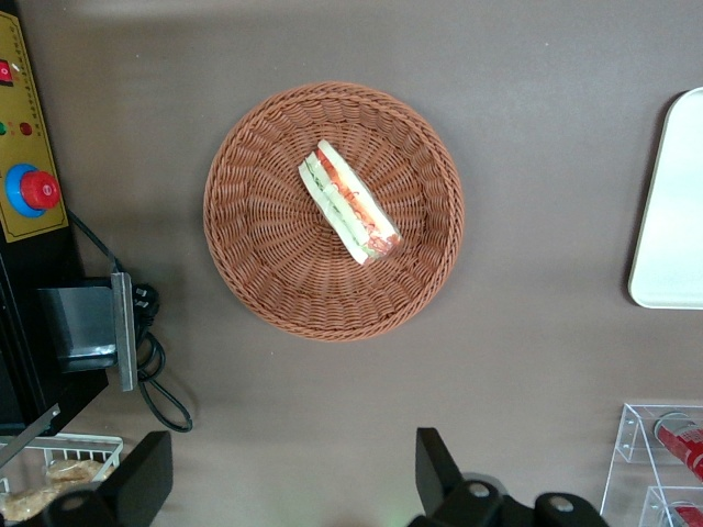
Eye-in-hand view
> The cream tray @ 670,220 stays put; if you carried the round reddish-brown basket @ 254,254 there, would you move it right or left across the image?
right
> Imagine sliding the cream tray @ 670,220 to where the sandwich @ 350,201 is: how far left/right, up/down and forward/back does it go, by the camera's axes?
left: 0.393 metres / up: 0.008 metres / back: 0.093 metres
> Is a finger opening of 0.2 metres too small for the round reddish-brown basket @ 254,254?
yes
